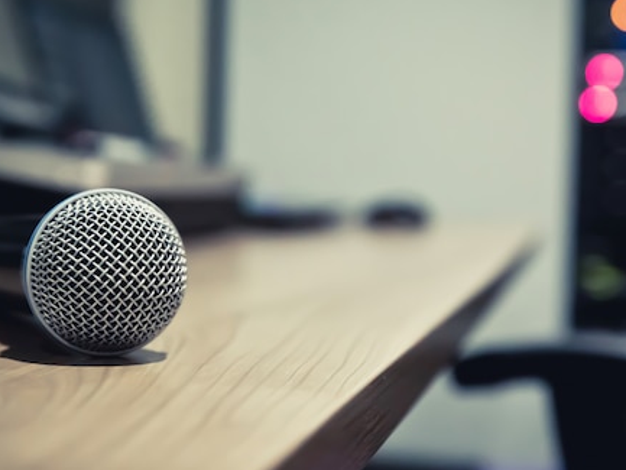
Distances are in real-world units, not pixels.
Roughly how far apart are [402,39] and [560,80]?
1.37 feet

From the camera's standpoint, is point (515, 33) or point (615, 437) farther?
point (515, 33)

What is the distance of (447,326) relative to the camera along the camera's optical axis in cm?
57

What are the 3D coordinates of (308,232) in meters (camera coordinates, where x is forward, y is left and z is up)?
(1.43, 0.01, 0.00)

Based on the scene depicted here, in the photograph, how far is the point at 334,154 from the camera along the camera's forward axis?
255cm

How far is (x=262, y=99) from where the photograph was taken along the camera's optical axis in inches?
102

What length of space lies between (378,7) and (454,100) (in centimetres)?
32

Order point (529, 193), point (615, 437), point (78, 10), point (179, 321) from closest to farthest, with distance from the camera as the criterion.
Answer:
point (179, 321) < point (615, 437) < point (78, 10) < point (529, 193)

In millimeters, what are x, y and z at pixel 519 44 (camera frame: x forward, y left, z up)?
(2469, -531, 490)

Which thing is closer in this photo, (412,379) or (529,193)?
(412,379)

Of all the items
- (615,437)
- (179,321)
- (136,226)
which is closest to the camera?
(136,226)

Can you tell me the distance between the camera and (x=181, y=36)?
2.60 meters

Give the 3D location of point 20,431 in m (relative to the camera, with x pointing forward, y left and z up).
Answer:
(0.26, 0.08, -0.05)

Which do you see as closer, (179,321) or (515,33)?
(179,321)

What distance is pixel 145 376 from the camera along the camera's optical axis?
1.14ft

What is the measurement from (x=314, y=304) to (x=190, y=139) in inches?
81.1

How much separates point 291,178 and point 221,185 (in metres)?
1.39

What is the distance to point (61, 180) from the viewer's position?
0.82 m

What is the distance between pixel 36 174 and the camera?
813mm

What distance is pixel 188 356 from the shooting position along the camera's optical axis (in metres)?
0.39

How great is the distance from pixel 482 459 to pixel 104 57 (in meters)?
1.49

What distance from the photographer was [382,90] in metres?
2.53

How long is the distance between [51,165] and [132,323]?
1.59ft
